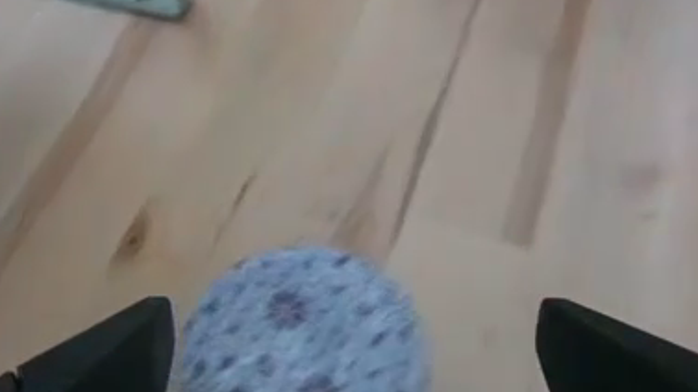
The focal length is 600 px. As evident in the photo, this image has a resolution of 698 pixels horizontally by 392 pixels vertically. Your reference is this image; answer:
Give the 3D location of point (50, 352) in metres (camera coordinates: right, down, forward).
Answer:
(-0.040, 0.021, 0.077)

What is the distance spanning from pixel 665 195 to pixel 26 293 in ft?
0.733

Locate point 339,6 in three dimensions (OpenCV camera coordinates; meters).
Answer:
(-0.004, -0.080, 0.257)

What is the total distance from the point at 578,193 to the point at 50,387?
19.3 centimetres

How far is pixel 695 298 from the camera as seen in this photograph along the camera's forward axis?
0.665 ft

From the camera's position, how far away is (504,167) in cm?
22.3

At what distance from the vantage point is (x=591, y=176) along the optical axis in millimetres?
223

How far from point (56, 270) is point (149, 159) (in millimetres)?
51

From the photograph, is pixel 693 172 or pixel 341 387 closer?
pixel 341 387

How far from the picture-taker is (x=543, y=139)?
0.230m

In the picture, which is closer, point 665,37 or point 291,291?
point 291,291

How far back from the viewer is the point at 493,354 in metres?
0.189

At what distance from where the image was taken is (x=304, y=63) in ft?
0.793

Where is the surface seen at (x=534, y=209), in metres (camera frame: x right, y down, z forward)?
(0.064, 0.005, 0.215)

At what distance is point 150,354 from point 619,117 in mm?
204

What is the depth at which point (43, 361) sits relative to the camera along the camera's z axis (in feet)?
0.243

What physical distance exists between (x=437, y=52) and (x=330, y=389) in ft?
0.505

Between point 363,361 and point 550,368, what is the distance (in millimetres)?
53

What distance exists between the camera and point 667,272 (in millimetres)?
206

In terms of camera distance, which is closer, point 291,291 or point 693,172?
point 291,291

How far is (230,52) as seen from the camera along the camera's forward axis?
24.3 cm
